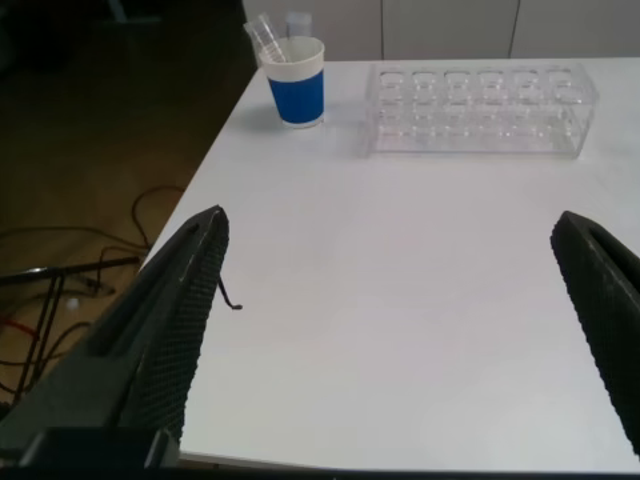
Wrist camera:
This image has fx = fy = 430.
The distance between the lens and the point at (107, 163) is 198.8cm.
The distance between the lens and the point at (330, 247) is 41.5cm.
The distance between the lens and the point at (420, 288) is 36.9cm.
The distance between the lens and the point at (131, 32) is 296.8cm.
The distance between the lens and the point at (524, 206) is 41.7cm.
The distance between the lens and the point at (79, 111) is 234.1cm.
